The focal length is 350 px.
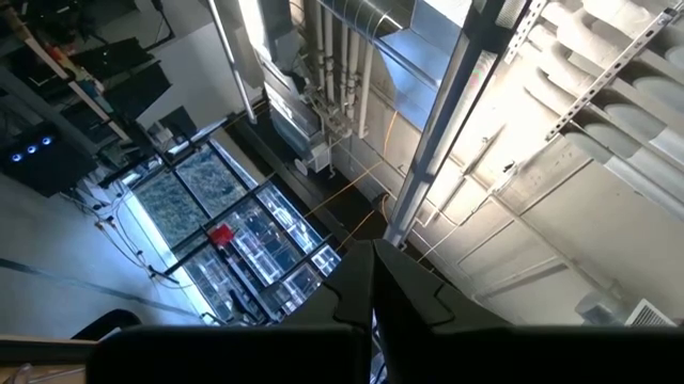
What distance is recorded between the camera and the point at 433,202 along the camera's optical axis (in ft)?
12.04

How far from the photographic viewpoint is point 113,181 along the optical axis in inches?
162.97

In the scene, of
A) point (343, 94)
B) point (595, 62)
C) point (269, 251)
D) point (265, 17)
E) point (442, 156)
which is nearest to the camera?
point (595, 62)

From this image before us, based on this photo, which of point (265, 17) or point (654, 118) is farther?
point (265, 17)

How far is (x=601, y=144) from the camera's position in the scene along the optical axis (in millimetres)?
1883

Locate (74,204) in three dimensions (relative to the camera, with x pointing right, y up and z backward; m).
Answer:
(-2.772, -0.089, -3.523)

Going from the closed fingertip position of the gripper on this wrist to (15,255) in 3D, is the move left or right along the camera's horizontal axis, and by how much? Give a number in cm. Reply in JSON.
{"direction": "left", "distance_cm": 208.2}

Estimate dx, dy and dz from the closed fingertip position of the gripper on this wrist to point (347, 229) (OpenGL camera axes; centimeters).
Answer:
(3.9, -45.0, -464.7)

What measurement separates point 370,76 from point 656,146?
2.30 metres

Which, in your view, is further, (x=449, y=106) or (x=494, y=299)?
(x=494, y=299)

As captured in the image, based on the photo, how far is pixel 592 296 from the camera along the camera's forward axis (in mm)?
2675

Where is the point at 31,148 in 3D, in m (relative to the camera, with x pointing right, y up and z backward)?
(-2.569, 0.386, -2.819)

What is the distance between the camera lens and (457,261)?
399.8 cm

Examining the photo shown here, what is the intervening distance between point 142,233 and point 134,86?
1931mm

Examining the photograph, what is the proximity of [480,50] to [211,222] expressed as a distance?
3929mm

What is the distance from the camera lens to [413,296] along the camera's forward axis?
0.226 ft

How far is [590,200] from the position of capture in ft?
7.81

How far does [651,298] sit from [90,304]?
4006 mm

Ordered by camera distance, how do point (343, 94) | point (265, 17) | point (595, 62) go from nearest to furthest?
point (595, 62) → point (265, 17) → point (343, 94)

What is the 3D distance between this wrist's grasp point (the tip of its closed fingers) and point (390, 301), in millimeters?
29

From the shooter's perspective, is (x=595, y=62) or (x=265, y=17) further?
(x=265, y=17)

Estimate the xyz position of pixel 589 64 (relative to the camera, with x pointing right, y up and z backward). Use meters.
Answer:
(1.284, 0.688, -1.796)

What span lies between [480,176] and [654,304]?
58.91 inches

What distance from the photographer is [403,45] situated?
8.404 feet

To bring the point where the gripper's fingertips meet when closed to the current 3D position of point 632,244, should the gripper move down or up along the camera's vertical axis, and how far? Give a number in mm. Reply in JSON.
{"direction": "down", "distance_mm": 315}

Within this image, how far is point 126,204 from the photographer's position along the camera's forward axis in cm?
446.7

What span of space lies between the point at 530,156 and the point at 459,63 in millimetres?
1096
